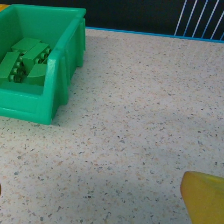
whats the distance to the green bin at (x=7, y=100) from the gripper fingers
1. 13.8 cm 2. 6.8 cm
1.
